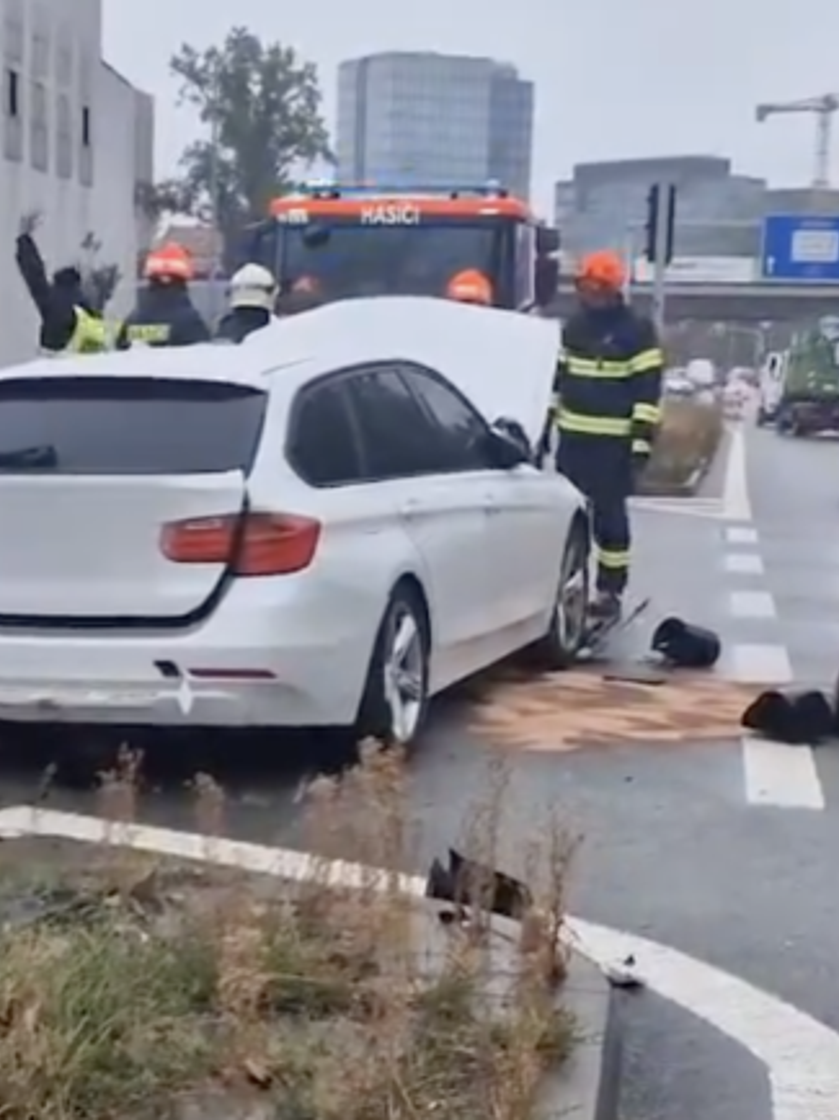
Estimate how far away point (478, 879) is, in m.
5.719
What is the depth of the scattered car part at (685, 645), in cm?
1142.2
